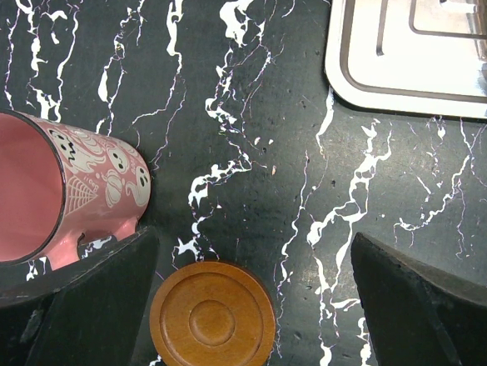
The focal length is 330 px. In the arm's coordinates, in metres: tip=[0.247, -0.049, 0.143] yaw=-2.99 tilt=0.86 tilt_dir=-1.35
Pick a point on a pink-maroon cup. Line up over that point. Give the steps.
Pink-maroon cup: at (75, 184)
Spot straight below the gripper: (267, 217)
Gap right in the image ≈ -0.100 m
Gap up in the image ≈ 0.025 m
Image right, in the arm's axes = (cos(yaw), sin(yaw)) = (cos(-2.99), sin(-2.99)) = (-0.989, -0.151)
Image up, in the arm's axes = (-sin(yaw), cos(yaw)) = (0.151, -0.989)
Move = gap right × image right + gap up × image up = -0.100 × (-0.989, -0.151) + 0.025 × (0.151, -0.989) = (0.103, -0.010) m
Goal = tip + move = (0.247, -0.049) + (0.103, -0.010) = (0.350, -0.059) m
Distance to move = √(0.103² + (-0.010)²) = 0.103 m
Already lined up (within 0.02 m)? 0.103 ≥ 0.02, so no
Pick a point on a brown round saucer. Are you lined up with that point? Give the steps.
Brown round saucer: at (211, 315)
Spot straight below the gripper: (267, 217)
Gap right in the image ≈ -0.047 m
Gap up in the image ≈ -0.085 m
Image right, in the arm's axes = (cos(yaw), sin(yaw)) = (cos(-2.99), sin(-2.99)) = (-0.989, -0.151)
Image up, in the arm's axes = (-sin(yaw), cos(yaw)) = (0.151, -0.989)
Move = gap right × image right + gap up × image up = -0.047 × (-0.989, -0.151) + (-0.085) × (0.151, -0.989) = (0.034, 0.091) m
Goal = tip + move = (0.247, -0.049) + (0.034, 0.091) = (0.281, 0.042) m
Distance to move = √(0.034² + 0.091²) = 0.097 m
Lined up (within 0.02 m)? 0.097 ≥ 0.02, so no
